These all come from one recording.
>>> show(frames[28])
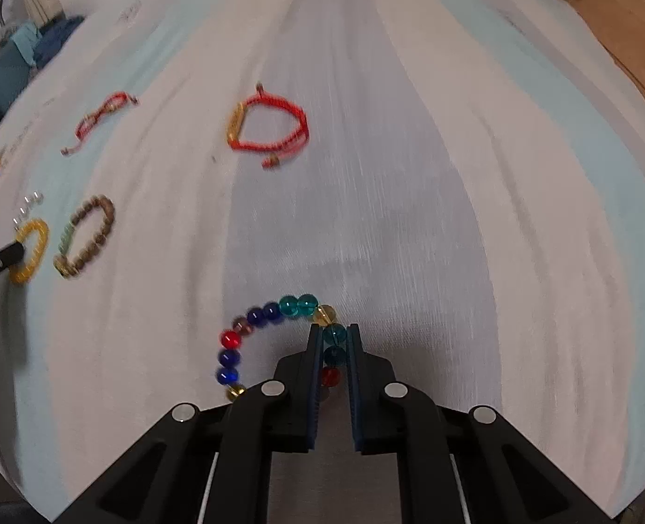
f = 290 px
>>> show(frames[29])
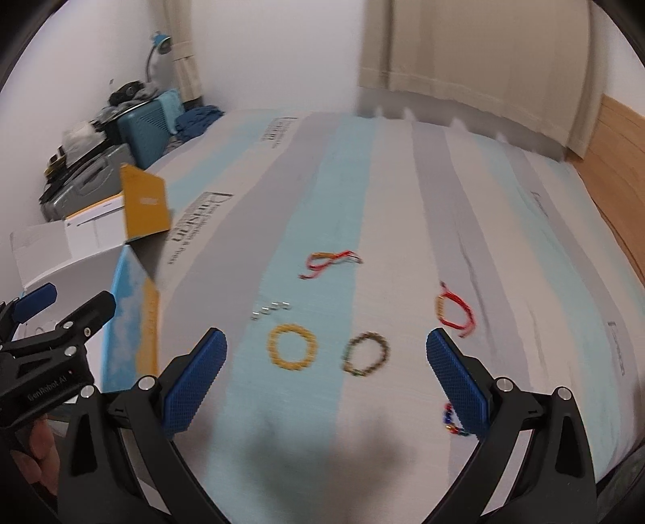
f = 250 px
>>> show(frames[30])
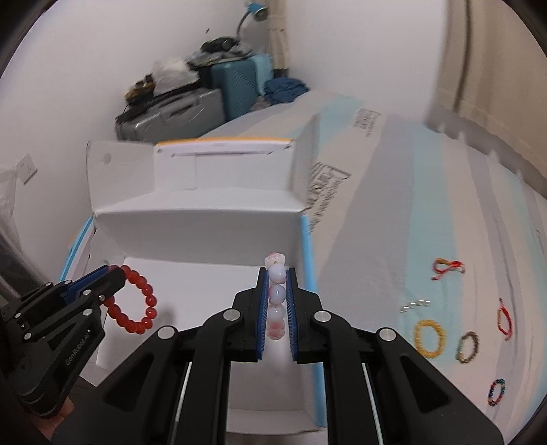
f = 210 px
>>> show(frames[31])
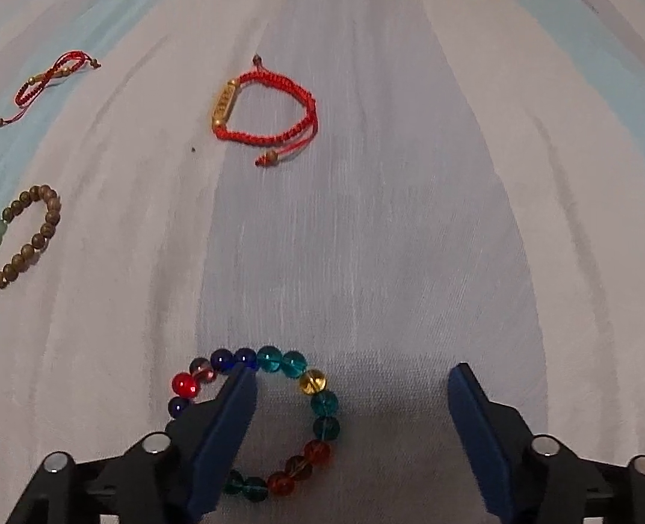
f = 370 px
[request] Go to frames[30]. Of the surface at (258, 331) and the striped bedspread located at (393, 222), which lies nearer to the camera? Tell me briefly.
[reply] Pretty sure it's the surface at (258, 331).
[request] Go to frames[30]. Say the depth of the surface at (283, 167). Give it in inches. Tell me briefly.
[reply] Estimated at 18.1 inches.
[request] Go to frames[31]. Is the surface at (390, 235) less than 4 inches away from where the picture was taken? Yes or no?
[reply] No.
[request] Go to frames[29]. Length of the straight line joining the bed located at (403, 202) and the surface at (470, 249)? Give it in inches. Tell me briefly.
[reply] I'd say 7.7 inches.
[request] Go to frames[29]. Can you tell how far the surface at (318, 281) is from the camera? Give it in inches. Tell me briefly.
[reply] Roughly 15.3 inches from the viewpoint.
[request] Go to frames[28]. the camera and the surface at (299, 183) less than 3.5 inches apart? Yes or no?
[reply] No.
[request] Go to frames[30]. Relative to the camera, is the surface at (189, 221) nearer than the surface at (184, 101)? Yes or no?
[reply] Yes.
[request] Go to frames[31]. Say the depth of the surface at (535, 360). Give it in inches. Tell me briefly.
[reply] It's roughly 5.4 inches from the lens.
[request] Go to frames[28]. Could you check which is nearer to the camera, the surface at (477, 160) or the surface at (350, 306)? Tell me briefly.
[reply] The surface at (350, 306) is in front.
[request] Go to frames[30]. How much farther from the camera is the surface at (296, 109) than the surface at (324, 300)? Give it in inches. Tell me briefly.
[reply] It's 23.3 inches deeper.
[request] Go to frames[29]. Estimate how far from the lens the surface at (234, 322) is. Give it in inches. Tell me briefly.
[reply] It's 13.1 inches away.
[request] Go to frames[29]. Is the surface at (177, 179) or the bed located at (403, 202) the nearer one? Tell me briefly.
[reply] The bed located at (403, 202), I think.
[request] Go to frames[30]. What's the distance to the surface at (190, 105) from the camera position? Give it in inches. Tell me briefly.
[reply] Looks like 27.5 inches.
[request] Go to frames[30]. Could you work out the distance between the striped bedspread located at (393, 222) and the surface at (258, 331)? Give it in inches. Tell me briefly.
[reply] Estimated: 16.7 inches.
